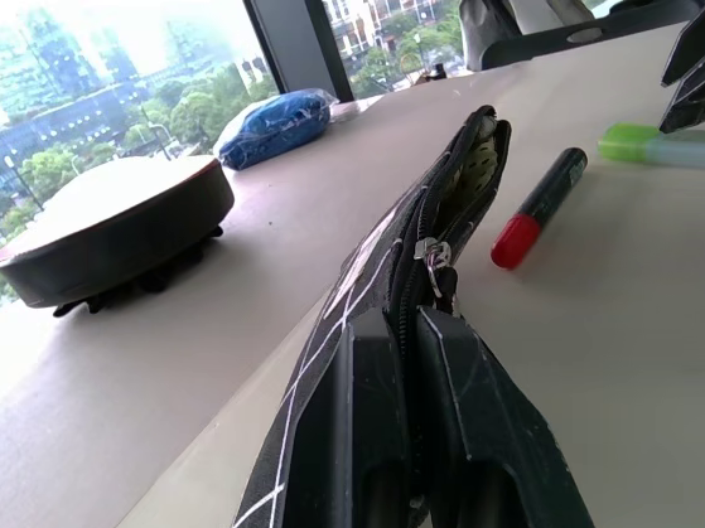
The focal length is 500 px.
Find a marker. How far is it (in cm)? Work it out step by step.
Position in the image: (525, 227)
Edges: (527, 199), (552, 216)
Size in pixels = √((552 − 527)² + (216 − 199)²) = 30 px
Real size ≈ 1.6 cm
Depth = focal length × real size / size in pixels = 500 × 1.6 / 30 = 26.7 cm
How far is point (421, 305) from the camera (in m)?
0.10
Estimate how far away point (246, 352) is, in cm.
27.5
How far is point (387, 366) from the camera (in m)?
0.07
